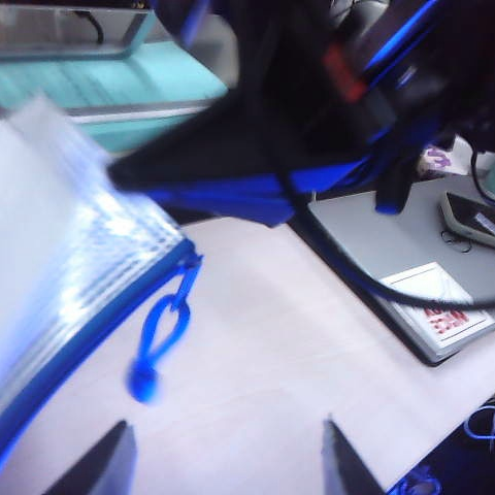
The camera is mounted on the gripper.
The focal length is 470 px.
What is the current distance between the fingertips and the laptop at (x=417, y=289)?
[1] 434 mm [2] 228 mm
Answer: 1
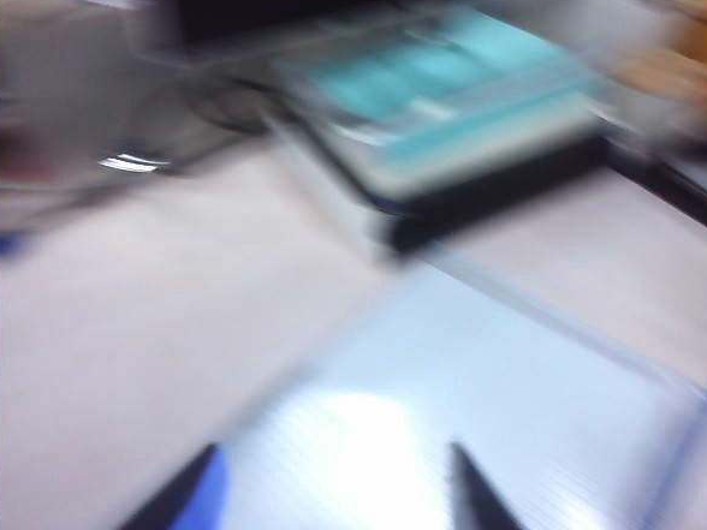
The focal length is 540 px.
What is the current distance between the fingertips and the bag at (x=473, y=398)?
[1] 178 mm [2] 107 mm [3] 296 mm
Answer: 3
